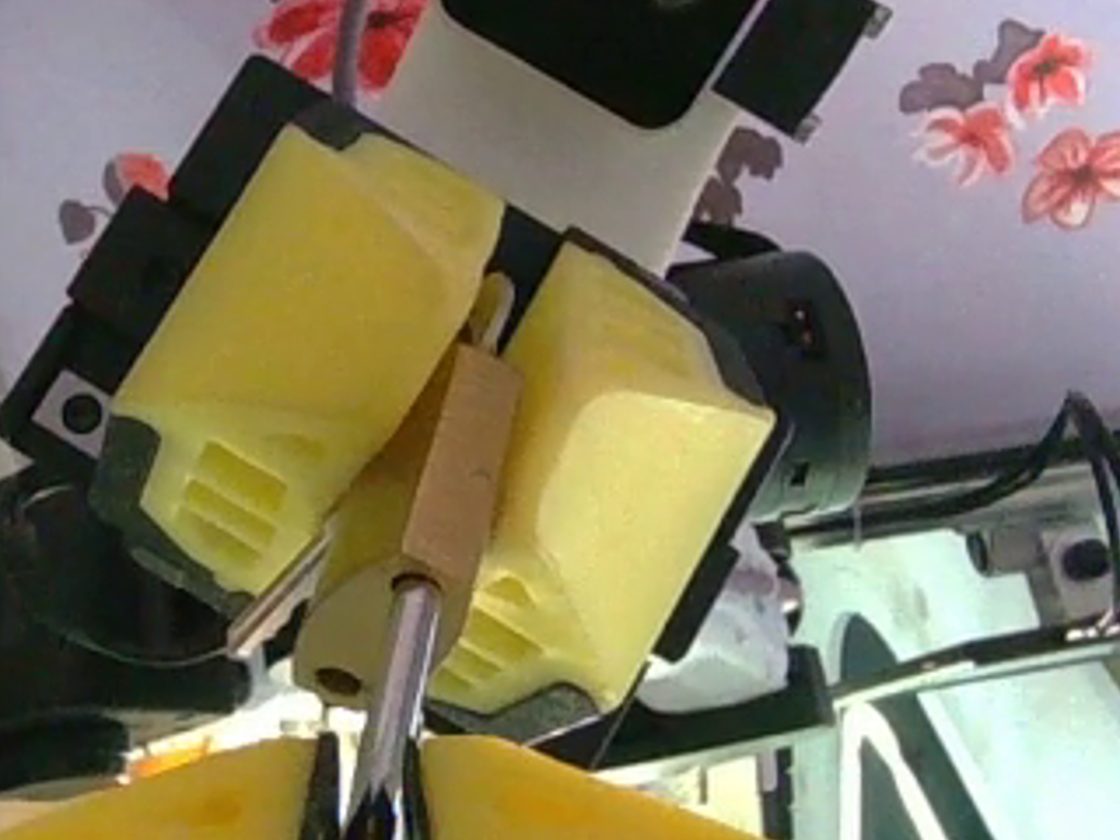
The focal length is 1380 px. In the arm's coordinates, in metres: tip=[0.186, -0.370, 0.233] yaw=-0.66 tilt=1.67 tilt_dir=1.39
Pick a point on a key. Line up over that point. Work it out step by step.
Key: at (383, 740)
Going straight down, the gripper lands at: (372, 715)
Error right in the picture ≈ 0.002 m
Error up in the picture ≈ -0.001 m
Picture right, in the arm's axes = (cos(yaw), sin(yaw)) = (cos(-0.66), sin(-0.66)) = (0.790, -0.613)
Picture up, in the arm's axes = (-sin(yaw), cos(yaw)) = (0.613, 0.790)
Move = error right · picture right + error up · picture up = 0.002 · (0.790, -0.613) + (-0.001) · (0.613, 0.790) = (0.001, -0.002) m
New position = tip + move = (0.186, -0.370) + (0.001, -0.002) = (0.187, -0.372) m
Distance to move = √(0.001² + (-0.002)²) = 0.002 m
Already lined up (within 0.02 m)? 0.002 < 0.02, so yes
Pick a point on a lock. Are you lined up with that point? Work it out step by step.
Lock: at (453, 463)
Going straight down, the gripper lands at: (372, 715)
Error right in the picture ≈ -0.013 m (as if seen from straight overhead; perspective puts the point's pixel right of the landing spot)
Error up in the picture ≈ 0.020 m
Picture right, in the arm's axes = (cos(yaw), sin(yaw)) = (cos(-0.66), sin(-0.66)) = (0.790, -0.613)
Picture up, in the arm's axes = (-sin(yaw), cos(yaw)) = (0.613, 0.790)
Move = error right · picture right + error up · picture up = -0.013 · (0.790, -0.613) + 0.020 · (0.613, 0.790) = (0.002, 0.024) m
New position = tip + move = (0.186, -0.370) + (0.002, 0.024) = (0.188, -0.346) m
Distance to move = √(0.002² + 0.024²) = 0.024 m
Lined up (within 0.02 m)? 0.024 ≥ 0.02, so no
